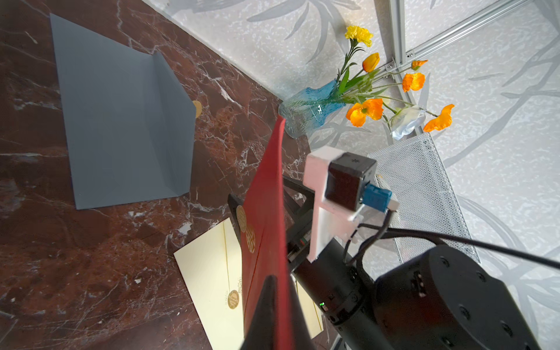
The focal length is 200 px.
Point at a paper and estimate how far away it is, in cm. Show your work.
Position in the image: (129, 110)
Endpoints: (120, 43), (141, 201)
Span in the image = √((141 − 120)² + (201 − 43)²) = 159 px
Actual span ≈ 21.9 cm
Depth = focal length × actual span / span in the image = 200 × 21.9 / 159 = 27.5 cm
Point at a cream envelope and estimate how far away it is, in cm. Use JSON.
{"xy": [208, 259], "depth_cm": 30.2}
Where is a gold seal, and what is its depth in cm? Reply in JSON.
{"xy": [234, 295], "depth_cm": 32.0}
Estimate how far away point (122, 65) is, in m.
0.279
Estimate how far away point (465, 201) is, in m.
0.603
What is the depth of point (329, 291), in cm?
17.5
